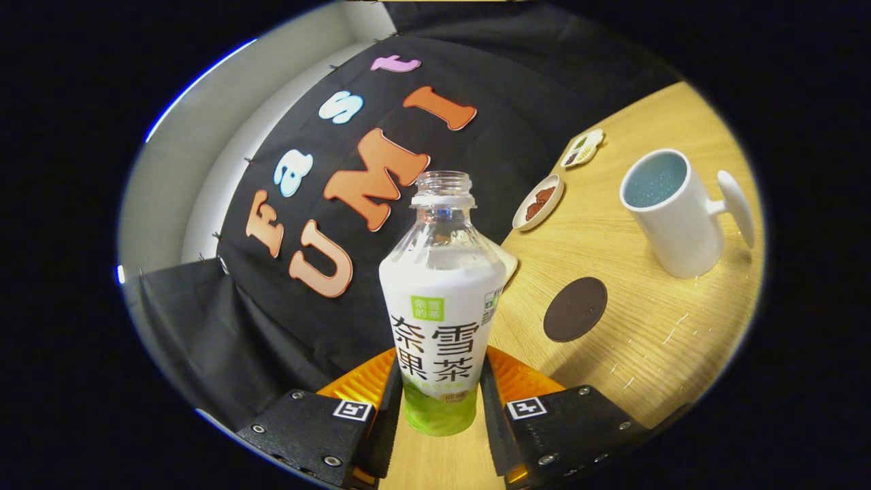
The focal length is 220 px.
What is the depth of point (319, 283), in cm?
80.0
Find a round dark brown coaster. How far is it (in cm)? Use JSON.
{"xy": [574, 309], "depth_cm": 25.0}
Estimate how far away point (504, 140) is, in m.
0.667
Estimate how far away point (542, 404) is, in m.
0.066
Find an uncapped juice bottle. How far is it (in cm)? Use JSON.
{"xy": [443, 292], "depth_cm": 8.4}
